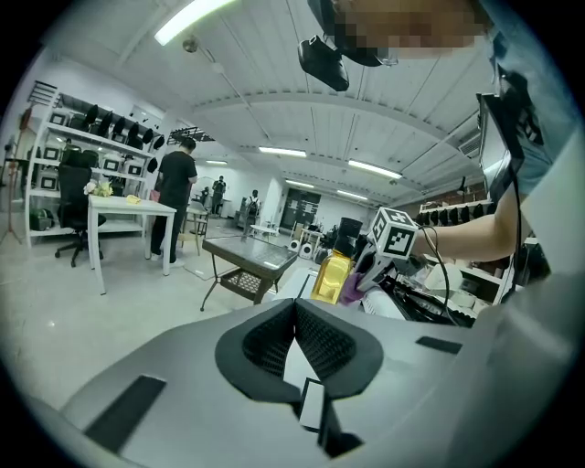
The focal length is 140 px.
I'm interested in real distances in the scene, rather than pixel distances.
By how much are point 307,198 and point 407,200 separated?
3.560m

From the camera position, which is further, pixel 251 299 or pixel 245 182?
pixel 245 182

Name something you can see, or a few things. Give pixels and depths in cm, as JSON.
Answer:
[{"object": "person", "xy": [174, 197], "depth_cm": 128.0}]

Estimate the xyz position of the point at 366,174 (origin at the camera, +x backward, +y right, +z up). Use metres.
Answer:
(-3.727, 2.277, 1.771)

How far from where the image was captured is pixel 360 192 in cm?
494.7

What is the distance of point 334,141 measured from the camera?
2.797 meters

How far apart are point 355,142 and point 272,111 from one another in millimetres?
1849

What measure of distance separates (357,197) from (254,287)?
17.029 ft

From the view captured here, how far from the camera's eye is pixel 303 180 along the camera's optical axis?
5.275 m

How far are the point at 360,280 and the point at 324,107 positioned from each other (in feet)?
8.046

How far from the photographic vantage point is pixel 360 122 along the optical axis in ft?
6.354

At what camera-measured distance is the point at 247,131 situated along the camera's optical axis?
315.0 cm

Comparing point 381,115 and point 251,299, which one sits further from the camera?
point 381,115

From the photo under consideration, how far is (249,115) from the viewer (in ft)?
8.059

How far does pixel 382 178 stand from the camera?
360.0 cm

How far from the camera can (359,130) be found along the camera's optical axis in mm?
2136

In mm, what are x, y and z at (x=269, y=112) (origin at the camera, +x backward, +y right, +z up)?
(-2286, -467, 2443)

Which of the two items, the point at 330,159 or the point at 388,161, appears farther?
the point at 330,159
